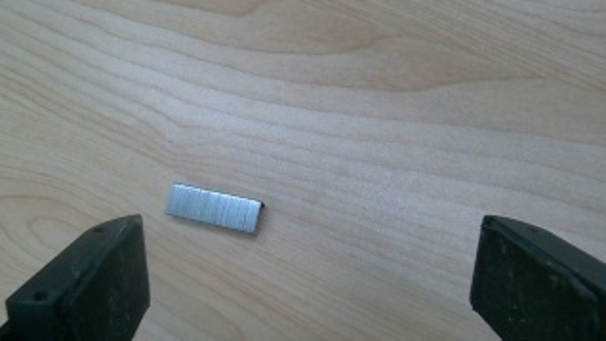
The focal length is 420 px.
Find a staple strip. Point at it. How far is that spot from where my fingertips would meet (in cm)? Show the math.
Where the fingertips would meet: at (310, 241), depth ≈ 11.2 cm
Staple strip: at (214, 210), depth ≈ 15.5 cm
Forward = object depth − fingertip depth = 15.5 − 11.2 = 4.3 cm
Right of the fingertips ≈ -3.2 cm
Down from the fingertips ≈ -0.9 cm
Total distance = √(forward² + right² + down²) = √(4.3² + (-3.2)² + (-0.9)²) = 5.4 cm
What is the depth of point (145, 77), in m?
0.178
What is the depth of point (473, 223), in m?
0.147
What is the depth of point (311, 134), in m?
0.162
